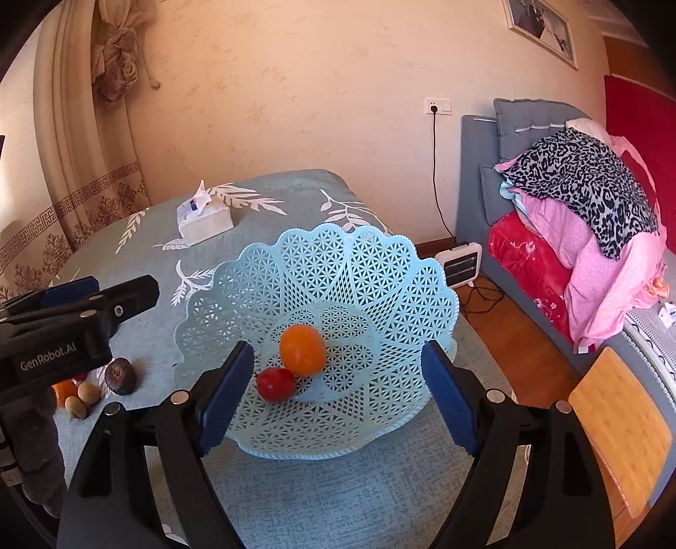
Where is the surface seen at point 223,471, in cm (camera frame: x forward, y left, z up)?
(13.1, 7.7, -13.5)

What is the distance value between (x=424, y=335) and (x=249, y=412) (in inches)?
5.39

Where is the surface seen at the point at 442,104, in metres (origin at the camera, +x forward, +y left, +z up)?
(1.087, -0.582, 0.930)

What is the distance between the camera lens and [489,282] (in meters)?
1.308

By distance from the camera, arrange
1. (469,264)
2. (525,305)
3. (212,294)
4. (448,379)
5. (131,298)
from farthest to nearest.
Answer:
1. (469,264)
2. (525,305)
3. (212,294)
4. (131,298)
5. (448,379)

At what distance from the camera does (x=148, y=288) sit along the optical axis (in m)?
0.118

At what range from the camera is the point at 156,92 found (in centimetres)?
74.3

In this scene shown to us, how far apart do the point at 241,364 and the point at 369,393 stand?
108 millimetres

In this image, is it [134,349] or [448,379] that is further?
[134,349]

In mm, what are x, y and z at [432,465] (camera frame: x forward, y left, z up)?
(121, -60, -116)

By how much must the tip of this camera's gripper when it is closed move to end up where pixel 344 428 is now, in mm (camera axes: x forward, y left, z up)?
(9, -5, -55)

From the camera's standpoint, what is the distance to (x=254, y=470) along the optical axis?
0.439ft

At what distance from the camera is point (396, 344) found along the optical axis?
0.646ft

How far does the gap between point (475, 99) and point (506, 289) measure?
3.626 feet

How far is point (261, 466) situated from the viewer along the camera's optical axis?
137 mm

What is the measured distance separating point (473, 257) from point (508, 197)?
38.2 cm

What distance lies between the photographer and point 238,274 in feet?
0.809

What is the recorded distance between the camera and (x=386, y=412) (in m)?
0.138

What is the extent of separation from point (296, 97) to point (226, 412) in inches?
48.53

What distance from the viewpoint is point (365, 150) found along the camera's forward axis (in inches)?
45.90

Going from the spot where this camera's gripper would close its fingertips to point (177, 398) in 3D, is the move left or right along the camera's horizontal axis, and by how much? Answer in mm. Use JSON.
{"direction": "left", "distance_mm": 53}

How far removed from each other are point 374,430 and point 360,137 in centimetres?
126.5

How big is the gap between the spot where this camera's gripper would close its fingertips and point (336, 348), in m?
0.085

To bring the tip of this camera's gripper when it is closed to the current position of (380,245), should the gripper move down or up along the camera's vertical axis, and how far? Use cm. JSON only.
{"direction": "up", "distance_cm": 6.7}

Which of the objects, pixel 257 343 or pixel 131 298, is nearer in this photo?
pixel 131 298

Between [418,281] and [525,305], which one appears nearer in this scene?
[418,281]

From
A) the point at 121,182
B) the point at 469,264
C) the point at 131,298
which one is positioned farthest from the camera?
the point at 469,264
